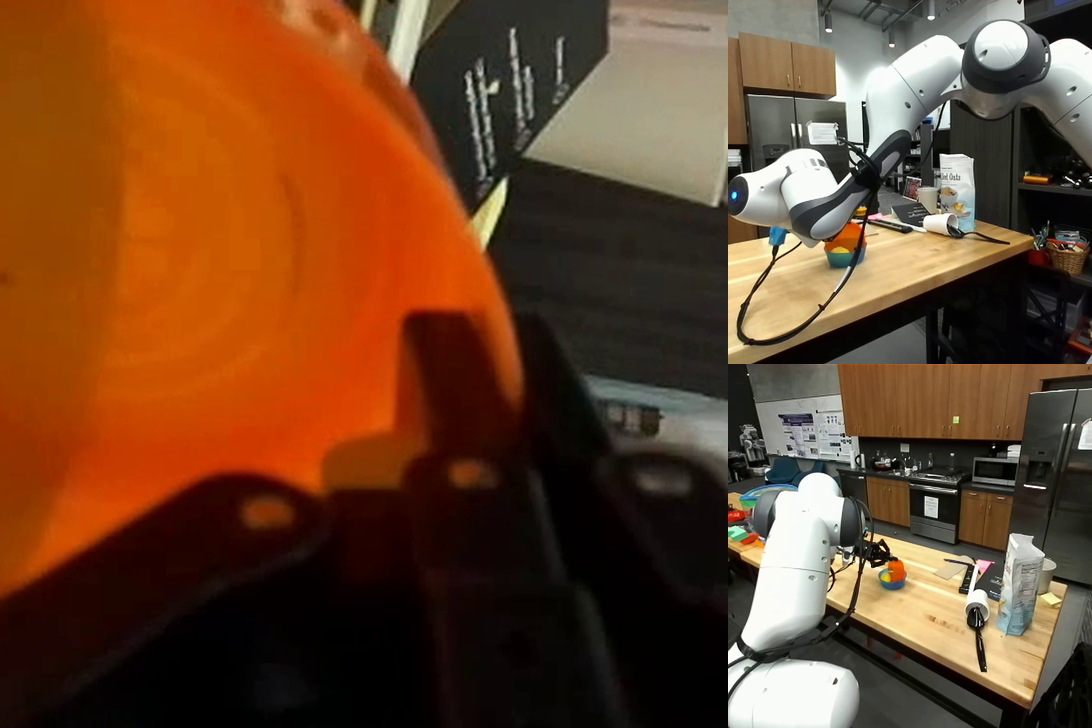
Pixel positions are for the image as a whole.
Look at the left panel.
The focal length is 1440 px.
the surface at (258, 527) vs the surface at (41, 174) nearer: the surface at (258, 527)
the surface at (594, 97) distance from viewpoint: 0.69 metres
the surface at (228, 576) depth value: 0.11 metres
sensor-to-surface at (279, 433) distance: 0.20 metres
